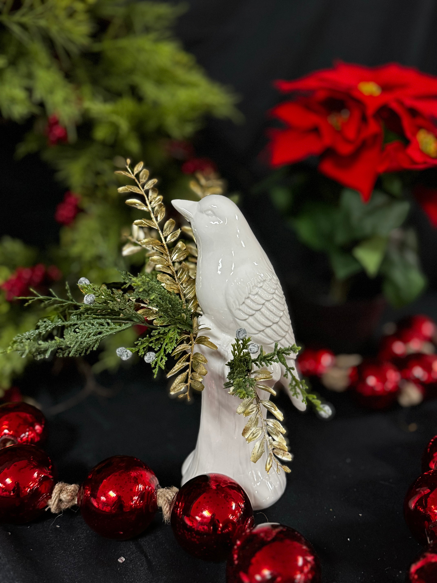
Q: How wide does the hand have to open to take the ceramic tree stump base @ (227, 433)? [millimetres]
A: Approximately 84 millimetres
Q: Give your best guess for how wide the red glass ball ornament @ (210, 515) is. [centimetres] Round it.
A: Approximately 5 centimetres
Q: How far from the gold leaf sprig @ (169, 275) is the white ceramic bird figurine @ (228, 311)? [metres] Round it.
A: Approximately 0.05 metres
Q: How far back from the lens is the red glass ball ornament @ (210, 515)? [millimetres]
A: Approximately 444 millimetres
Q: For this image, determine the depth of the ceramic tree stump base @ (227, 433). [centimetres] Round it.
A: Approximately 49 centimetres
